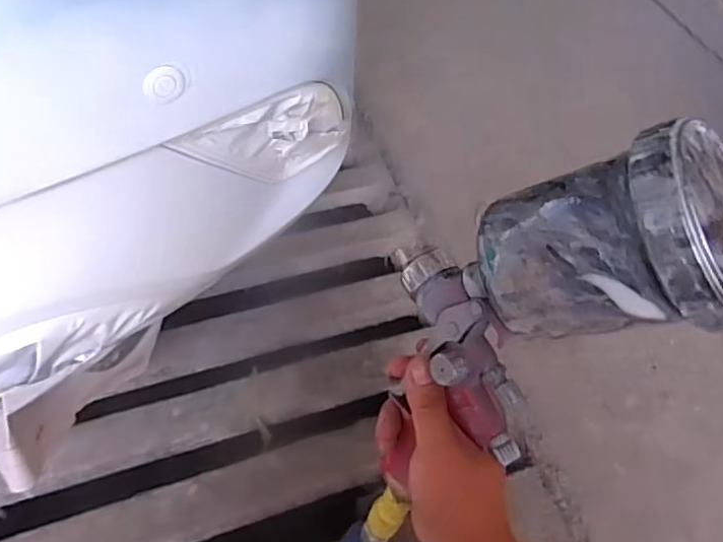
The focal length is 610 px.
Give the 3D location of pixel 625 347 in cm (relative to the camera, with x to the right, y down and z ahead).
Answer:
(40.5, 11.3, 93.5)

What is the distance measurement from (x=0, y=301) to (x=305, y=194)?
0.288 meters

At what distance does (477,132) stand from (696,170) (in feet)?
3.422

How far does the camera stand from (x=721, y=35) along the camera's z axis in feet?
4.910

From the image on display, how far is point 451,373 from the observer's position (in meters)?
0.380

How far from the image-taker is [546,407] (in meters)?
0.860

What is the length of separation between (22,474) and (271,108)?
417 mm

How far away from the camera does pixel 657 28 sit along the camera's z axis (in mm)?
1461

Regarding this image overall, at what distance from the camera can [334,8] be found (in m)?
0.484

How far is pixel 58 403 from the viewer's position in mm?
698

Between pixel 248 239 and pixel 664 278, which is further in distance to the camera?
pixel 248 239

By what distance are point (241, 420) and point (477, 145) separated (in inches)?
28.45

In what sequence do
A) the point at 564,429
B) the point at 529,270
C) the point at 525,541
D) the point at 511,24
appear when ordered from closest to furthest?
1. the point at 529,270
2. the point at 525,541
3. the point at 564,429
4. the point at 511,24

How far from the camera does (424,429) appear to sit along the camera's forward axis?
15.71 inches

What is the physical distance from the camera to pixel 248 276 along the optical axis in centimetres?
109.7

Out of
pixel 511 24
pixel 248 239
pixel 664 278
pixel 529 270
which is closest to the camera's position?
pixel 664 278

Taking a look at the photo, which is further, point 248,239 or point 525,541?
point 525,541

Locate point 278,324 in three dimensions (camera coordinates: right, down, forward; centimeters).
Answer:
(-12.5, 7.7, 99.4)

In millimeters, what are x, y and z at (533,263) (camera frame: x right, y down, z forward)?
(86, -5, 302)

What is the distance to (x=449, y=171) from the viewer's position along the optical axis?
1266 mm

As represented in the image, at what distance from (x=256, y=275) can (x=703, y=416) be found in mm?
731

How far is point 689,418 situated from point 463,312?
654mm

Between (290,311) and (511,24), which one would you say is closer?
(290,311)
